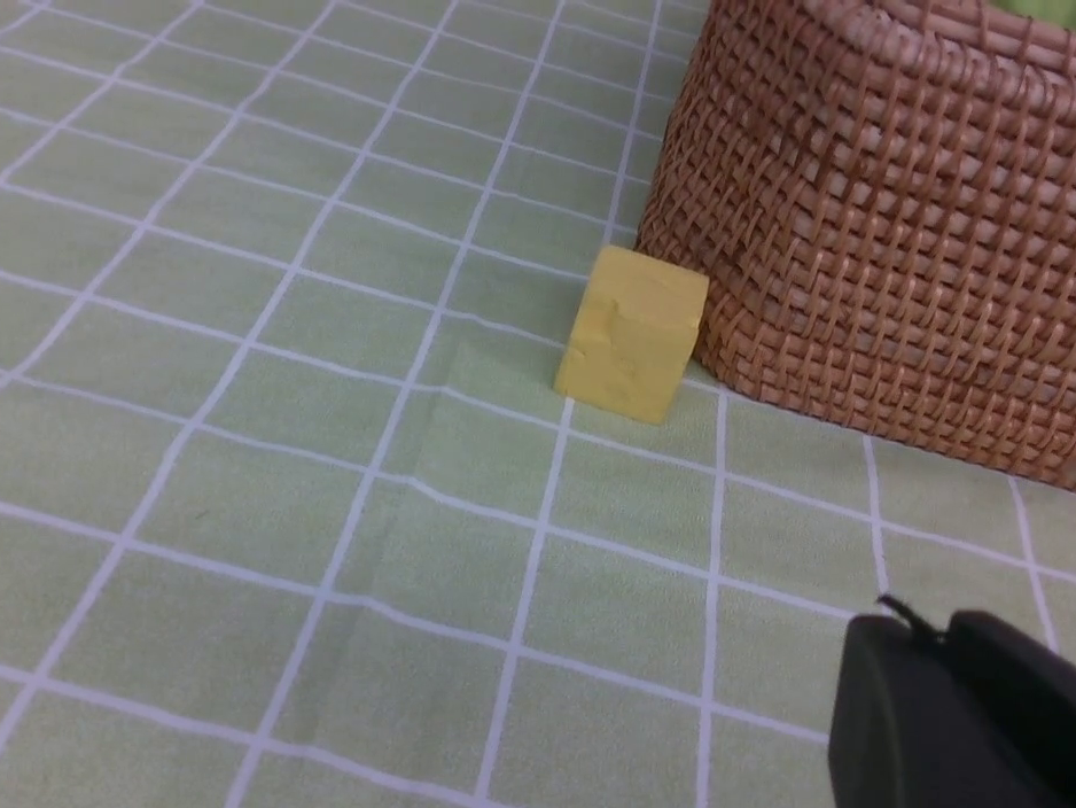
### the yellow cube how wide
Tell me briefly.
Something like 3.4 centimetres.

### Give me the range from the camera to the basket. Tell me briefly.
Roughly 28.1 centimetres from the viewpoint.

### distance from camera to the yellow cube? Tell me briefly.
Roughly 29.2 centimetres.

